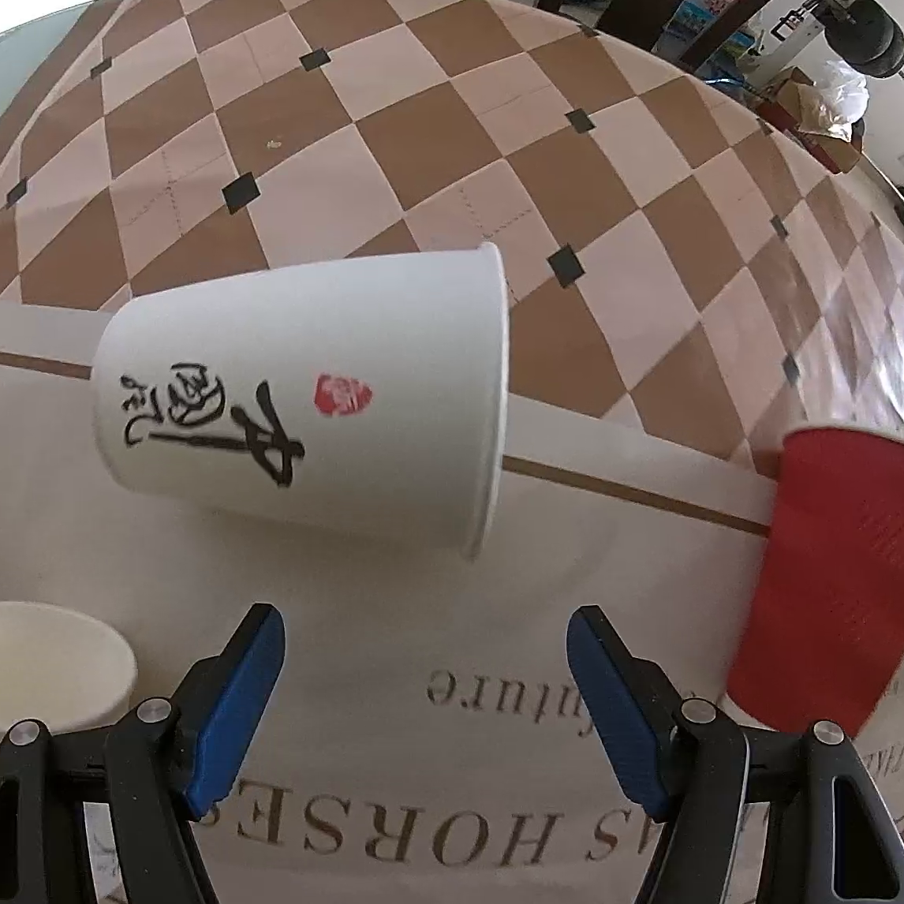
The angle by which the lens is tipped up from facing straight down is 12 deg.
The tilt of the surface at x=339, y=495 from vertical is 40 deg.
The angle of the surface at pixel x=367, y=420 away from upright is 65 deg.
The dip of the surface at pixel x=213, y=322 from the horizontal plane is 20 deg.
